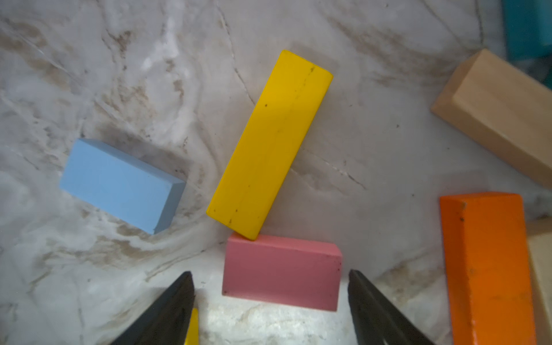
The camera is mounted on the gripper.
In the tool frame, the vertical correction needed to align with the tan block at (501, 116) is 0.068 m up.
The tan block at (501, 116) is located 0.133 m from the end effector's fingertips.
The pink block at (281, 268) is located 0.007 m from the end effector's fingertips.
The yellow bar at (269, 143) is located 0.064 m from the end effector's fingertips.
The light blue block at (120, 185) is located 0.093 m from the end effector's fingertips.
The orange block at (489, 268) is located 0.105 m from the end effector's fingertips.
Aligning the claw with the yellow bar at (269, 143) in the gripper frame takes 0.002 m left and 0.055 m up.
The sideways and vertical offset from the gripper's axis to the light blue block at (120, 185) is 0.082 m left and 0.035 m up.
